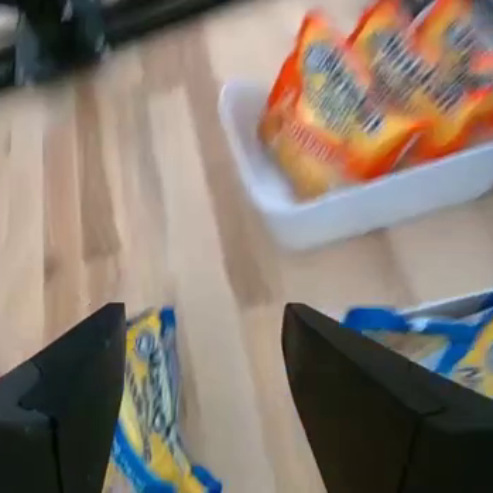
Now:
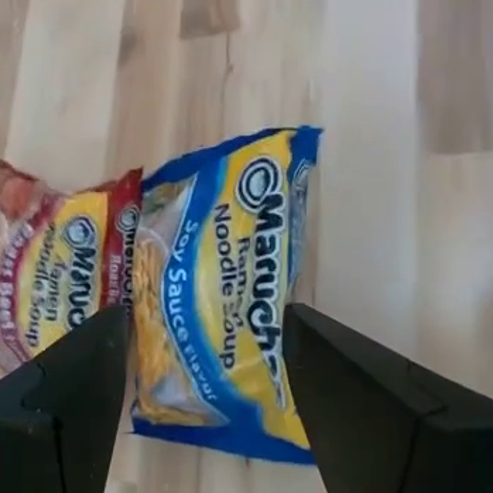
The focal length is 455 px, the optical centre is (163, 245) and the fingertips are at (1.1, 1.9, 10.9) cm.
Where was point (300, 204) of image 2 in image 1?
[171, 352]
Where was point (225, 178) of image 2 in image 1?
[125, 345]
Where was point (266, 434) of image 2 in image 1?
out of view
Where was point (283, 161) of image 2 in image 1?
[157, 329]
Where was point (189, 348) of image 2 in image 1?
[123, 457]
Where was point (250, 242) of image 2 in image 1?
[146, 378]
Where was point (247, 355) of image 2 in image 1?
[158, 450]
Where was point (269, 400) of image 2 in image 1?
[178, 478]
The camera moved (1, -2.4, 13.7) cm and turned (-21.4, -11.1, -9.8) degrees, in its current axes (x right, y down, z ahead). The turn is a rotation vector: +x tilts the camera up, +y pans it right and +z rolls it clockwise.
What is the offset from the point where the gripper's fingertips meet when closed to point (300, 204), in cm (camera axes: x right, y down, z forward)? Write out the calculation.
Match in image 1: (171, 352)
Lens distortion: small
With the camera's turn undone = (171, 352) rotated by (21.4, 11.1, 9.8) degrees = (256, 188)
Shift in x = 256 - 300 = -44 px
Pixels from centre = 256 - 163 = 93 px
Depth = (focal length * move right - pixels from centre * move ahead) / shift = (455 * 1 - 93 * 13.7) / (-44) = (455 - 1274.1) / (-44) = -819.1 / (-44) = 18.6 cm
Right of the camera = (x - centre x) * depth / focal length = (300 - 163) * 18.6 / 455 = 5.6 cm
Down from the camera = (y - centre y) * depth / focal length = (204 - 245) * 18.6 / 455 = -1.7 cm
Offset = (right, down, depth) - fingertips = (5.6, -1.7, 18.6) - (1.1, 1.9, 10.9) = (4.5, -3.6, 7.7) cm
Is that point where the fingertips would close? no
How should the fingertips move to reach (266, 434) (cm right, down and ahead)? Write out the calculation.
Match in image 1: out of view, so can't triangulate
Depth: about 17.9 cm
Right of the camera = (x - centre x) * depth / focal length = (266 - 163) * 17.9 / 455 = 4.1 cm
Down from the camera = (y - centre y) * depth / focal length = (434 - 245) * 17.9 / 455 = 7.4 cm
Offset = (right, down, depth) - fingertips = (4.1, 7.4, 17.9) - (1.1, 1.9, 10.9) = (3.0, 5.5, 7.0) cm
Is that point where the fingertips would close? no
